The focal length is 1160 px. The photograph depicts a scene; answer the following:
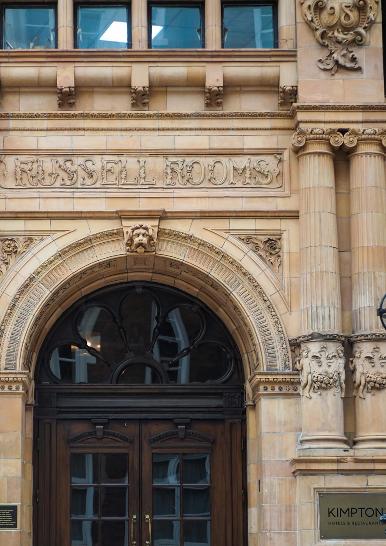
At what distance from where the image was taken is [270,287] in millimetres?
12993

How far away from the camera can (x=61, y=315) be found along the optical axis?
44.7 ft

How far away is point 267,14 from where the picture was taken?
543 inches

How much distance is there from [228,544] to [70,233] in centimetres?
401

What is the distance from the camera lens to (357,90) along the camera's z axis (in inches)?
519

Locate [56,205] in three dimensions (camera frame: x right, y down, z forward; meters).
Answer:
(-1.55, -0.76, 13.04)

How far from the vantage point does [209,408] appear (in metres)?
13.7

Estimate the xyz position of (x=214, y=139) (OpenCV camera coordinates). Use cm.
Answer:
(24, -153, 1328)

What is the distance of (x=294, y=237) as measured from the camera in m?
13.1

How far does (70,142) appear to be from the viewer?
13179mm

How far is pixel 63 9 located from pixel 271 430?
212 inches

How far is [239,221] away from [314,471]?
9.56ft

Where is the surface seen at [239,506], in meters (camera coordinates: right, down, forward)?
(0.54, 2.72, 13.47)

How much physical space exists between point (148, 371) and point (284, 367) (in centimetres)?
180

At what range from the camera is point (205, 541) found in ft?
44.0

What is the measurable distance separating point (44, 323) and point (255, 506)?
125 inches

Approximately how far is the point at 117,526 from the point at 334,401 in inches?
117

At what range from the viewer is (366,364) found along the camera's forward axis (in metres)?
12.6
